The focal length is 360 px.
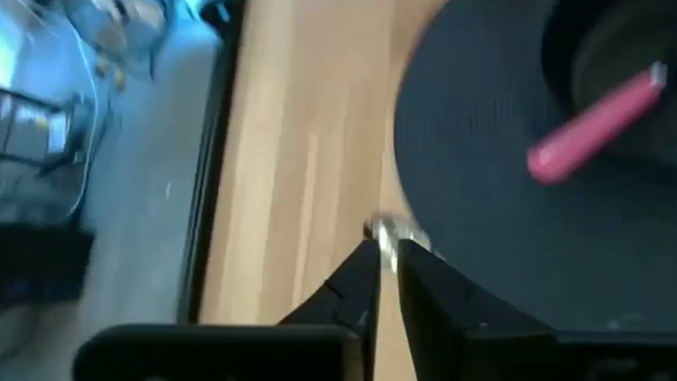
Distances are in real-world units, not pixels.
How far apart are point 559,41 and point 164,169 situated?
2148mm

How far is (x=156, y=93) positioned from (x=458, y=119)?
2.406 meters

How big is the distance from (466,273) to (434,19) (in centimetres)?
24.3

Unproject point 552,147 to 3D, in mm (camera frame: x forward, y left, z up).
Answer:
(202, -125, 25)

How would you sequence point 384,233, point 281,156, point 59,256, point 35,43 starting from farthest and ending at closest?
1. point 35,43
2. point 59,256
3. point 281,156
4. point 384,233

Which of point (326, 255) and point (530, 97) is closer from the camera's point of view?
point (530, 97)

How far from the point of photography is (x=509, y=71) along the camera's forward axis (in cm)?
29.7

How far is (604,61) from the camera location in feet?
0.852

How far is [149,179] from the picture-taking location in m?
2.131

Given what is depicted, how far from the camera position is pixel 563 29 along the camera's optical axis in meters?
0.278

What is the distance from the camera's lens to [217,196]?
475 millimetres

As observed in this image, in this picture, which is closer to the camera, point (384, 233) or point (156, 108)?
point (384, 233)

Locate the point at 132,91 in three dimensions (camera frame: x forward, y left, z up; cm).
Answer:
(246.5, 142.6, 68.5)

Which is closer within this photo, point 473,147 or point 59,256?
point 473,147

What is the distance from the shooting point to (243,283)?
0.419 meters

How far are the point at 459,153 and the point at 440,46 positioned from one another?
0.110m

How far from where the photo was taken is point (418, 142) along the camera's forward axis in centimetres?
33.0

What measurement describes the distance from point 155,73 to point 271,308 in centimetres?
242.4

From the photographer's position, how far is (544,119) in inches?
10.81

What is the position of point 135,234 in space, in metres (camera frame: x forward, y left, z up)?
(2.099, 1.206, -0.264)

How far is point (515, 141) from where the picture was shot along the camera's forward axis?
283mm

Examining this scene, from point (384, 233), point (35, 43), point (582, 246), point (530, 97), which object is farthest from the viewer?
point (35, 43)

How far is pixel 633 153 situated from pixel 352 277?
259mm
